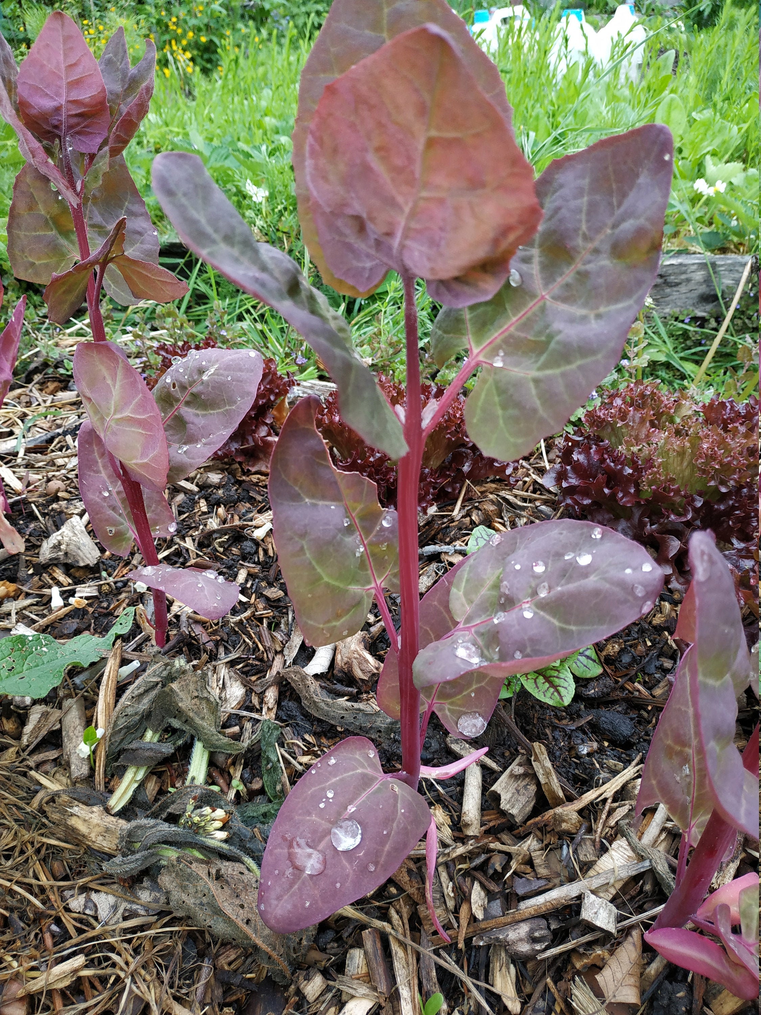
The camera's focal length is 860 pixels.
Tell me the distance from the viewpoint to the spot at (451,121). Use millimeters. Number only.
202

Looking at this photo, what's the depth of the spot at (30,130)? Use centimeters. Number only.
32.8

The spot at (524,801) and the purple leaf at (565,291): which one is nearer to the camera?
purple leaf at (565,291)

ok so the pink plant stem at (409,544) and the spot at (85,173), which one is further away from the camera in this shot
spot at (85,173)

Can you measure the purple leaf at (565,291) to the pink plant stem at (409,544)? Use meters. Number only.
0.091

